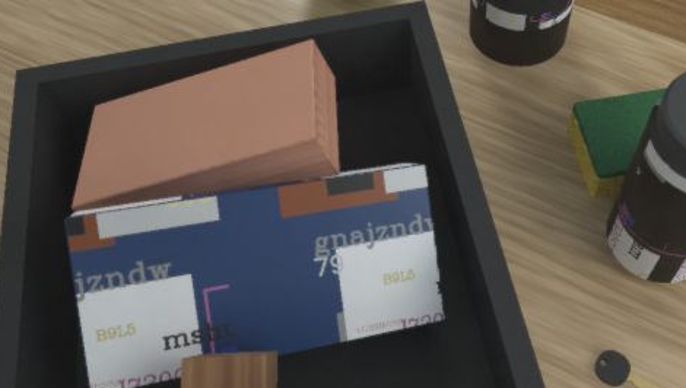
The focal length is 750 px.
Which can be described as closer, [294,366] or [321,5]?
[294,366]

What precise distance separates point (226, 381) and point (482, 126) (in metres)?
0.259

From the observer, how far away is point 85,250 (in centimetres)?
38.6

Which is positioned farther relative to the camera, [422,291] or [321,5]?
[321,5]

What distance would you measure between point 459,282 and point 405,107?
0.456 ft

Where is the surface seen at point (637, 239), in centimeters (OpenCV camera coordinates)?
(17.0, 2.7, 42.2)

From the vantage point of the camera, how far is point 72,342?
46.7 cm

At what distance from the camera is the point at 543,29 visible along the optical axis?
0.513 meters

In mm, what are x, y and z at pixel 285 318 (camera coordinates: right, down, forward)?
(-29, 65, 407)

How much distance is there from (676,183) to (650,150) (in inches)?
0.83

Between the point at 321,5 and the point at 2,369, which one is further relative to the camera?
the point at 321,5

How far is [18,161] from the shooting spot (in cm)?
45.6

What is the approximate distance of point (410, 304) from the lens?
1.377 ft

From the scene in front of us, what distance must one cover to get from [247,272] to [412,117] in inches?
7.37

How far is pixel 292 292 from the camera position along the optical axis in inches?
16.02

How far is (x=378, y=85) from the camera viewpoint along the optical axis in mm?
538

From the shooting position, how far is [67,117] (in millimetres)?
517
